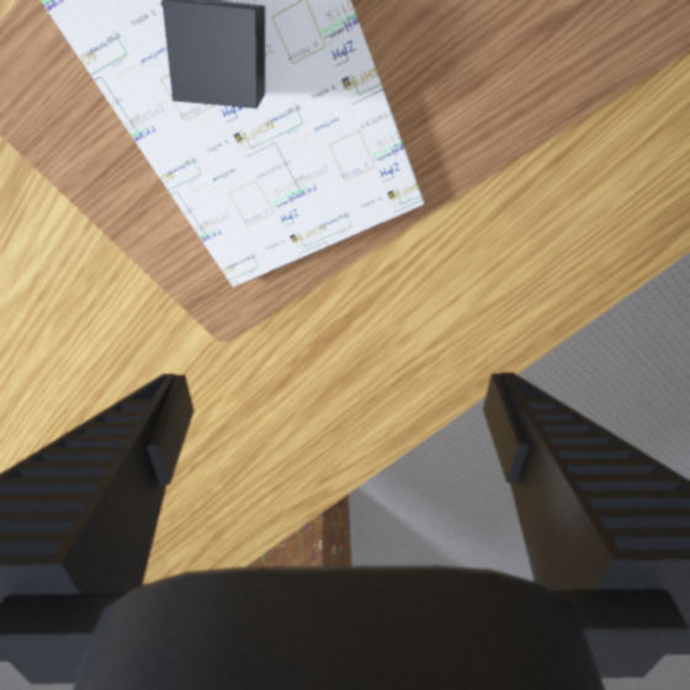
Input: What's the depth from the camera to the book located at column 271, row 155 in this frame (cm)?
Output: approx. 33.9 cm
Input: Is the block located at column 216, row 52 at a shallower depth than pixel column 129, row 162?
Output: yes
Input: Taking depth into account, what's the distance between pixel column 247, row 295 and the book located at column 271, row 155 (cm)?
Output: approx. 12.3 cm
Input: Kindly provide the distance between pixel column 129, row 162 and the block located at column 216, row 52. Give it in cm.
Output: approx. 12.7 cm
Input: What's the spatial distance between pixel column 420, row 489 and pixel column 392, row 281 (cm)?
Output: approx. 157.6 cm
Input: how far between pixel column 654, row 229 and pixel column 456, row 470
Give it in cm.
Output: approx. 150.9 cm
